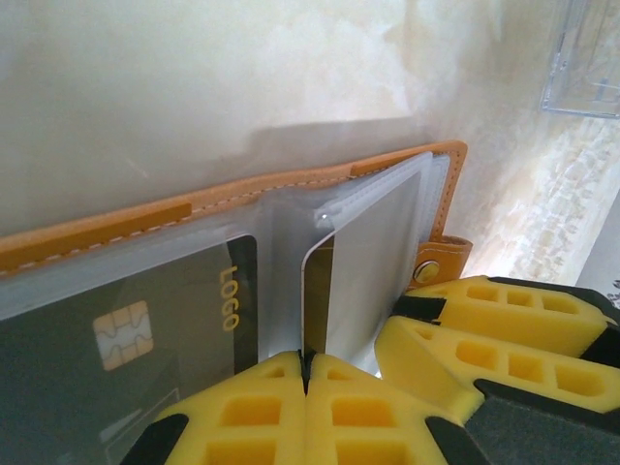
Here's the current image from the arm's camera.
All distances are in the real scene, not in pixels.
The segment joining the spot at pixel x=483, y=356 and the spot at pixel x=575, y=387 has a length of 0.022 m.
The segment joining the spot at pixel x=528, y=115 and the spot at pixel x=208, y=338 has a length of 0.178 m.
The segment joining the spot at pixel x=288, y=190 and the spot at pixel x=439, y=400 has a length of 0.066 m.
Of the spot at pixel x=123, y=259 and the spot at pixel x=483, y=356, nearest the camera position is the spot at pixel x=123, y=259.
The distance between the lens and the spot at pixel x=528, y=115 is 0.177 m.
The spot at pixel x=439, y=400 sits 0.097 m from the camera.
The camera sees the spot at pixel x=575, y=387 at a depth of 0.096 m.
